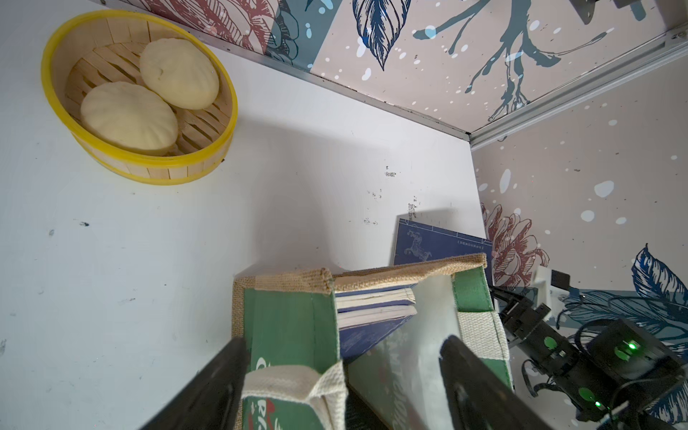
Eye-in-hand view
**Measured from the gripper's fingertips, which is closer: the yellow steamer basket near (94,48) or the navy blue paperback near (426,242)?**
the yellow steamer basket

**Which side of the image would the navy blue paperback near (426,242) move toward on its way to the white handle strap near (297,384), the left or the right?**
left

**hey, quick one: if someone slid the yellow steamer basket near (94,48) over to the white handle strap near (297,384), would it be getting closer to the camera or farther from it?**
closer

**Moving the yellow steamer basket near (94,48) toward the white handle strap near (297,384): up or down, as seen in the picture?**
down

